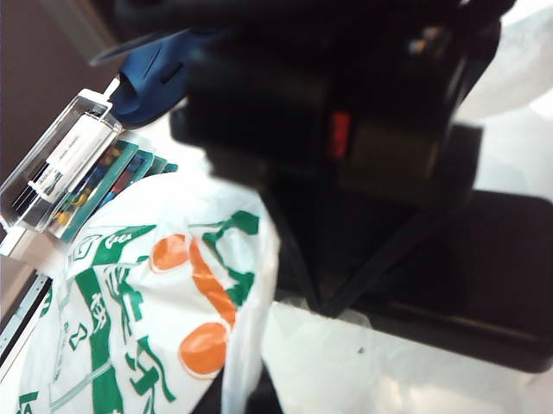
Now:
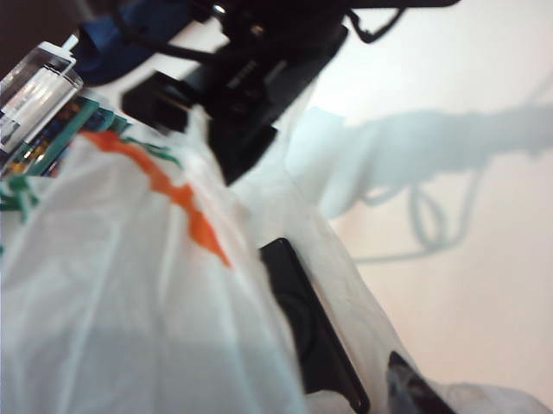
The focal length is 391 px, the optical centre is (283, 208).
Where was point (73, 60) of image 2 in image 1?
[110, 105]
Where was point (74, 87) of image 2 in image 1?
[114, 132]
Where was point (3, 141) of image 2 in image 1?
[48, 192]
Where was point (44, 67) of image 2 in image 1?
[85, 114]
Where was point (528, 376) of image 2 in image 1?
out of view
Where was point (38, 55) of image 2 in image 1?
[79, 103]
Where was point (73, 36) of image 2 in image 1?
[113, 82]
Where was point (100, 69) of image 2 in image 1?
[140, 111]
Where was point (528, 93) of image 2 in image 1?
out of view
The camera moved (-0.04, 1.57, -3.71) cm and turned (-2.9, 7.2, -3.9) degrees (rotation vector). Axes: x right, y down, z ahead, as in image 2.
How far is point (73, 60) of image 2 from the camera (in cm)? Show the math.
In image 1: (110, 105)
Lens distortion: small
Without the rotation = (110, 105) rotated by (2.9, -7.2, 3.9) degrees = (53, 61)
Parallax in x = 53 − 73 = -20 px
Pixels from centre = 53 − 283 = -230 px
Depth = (focal length × move right − pixels from centre × move ahead) ÷ parallax = (391 × (-0.04) − (-230) × (-3.71)) ÷ (-20) = (-15.64 − 853.3) ÷ (-20) = -868.94 ÷ (-20) = 43.4 cm
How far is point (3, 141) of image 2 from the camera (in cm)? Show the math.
In image 1: (48, 192)
Lens distortion: small
Without the rotation = (48, 192) rotated by (2.9, -7.2, 3.9) degrees = (-24, 150)
Parallax in x = -24 − 3 = -27 px
Pixels from centre = -24 − 283 = -307 px
Depth = (focal length × move right − pixels from centre × move ahead) ÷ parallax = (391 × (-0.04) − (-307) × (-3.71)) ÷ (-27) = (-15.64 − 1138.97) ÷ (-27) = -1154.61 ÷ (-27) = 42.8 cm
